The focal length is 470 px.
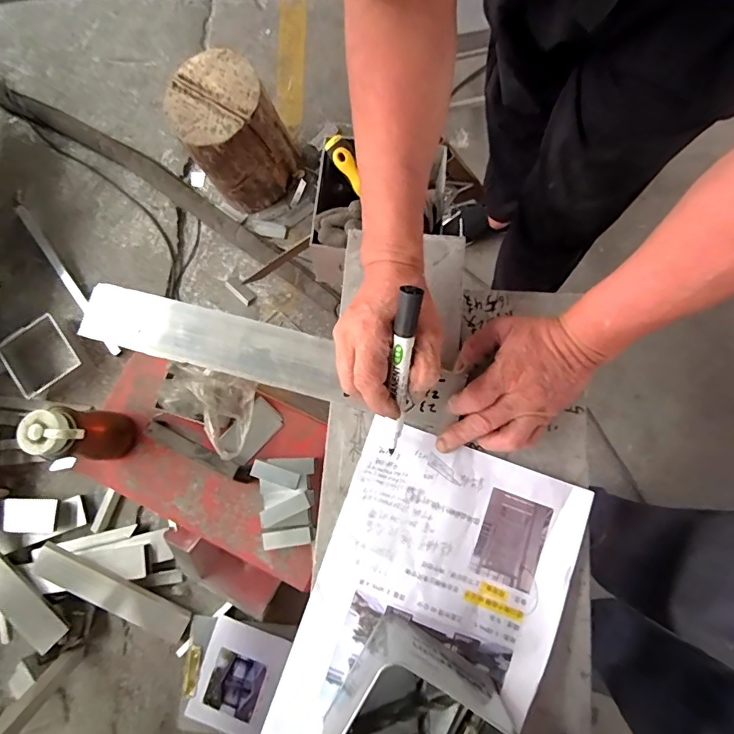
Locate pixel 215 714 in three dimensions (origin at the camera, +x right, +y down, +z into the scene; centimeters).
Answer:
(-32.1, 73.3, 98.7)

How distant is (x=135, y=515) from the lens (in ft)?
3.58

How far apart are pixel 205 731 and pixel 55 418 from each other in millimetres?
817

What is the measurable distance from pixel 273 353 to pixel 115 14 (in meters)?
1.43

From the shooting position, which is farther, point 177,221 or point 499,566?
point 177,221

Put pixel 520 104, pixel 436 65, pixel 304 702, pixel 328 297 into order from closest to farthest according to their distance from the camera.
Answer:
pixel 436 65, pixel 304 702, pixel 520 104, pixel 328 297

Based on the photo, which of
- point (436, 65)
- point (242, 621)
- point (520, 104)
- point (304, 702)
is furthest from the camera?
point (242, 621)

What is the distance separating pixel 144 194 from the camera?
1233 mm

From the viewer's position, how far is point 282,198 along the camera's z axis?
48.21 inches

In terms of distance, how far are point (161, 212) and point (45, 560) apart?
867mm

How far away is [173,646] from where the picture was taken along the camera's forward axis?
3.429ft

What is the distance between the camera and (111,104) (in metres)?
1.26

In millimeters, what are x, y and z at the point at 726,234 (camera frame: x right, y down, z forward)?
(213, -78, 276)

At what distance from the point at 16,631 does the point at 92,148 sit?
1163 mm

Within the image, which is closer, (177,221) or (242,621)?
(242,621)

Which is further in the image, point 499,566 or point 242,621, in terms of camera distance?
point 242,621

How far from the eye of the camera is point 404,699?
1.301ft

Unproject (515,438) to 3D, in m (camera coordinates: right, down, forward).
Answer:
(0.128, 0.062, 0.403)

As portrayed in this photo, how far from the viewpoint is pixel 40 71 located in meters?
1.30

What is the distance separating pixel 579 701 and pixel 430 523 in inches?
7.45

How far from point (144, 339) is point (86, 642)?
0.94m

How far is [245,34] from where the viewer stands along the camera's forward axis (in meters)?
1.30

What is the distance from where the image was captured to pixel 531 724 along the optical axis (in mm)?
374
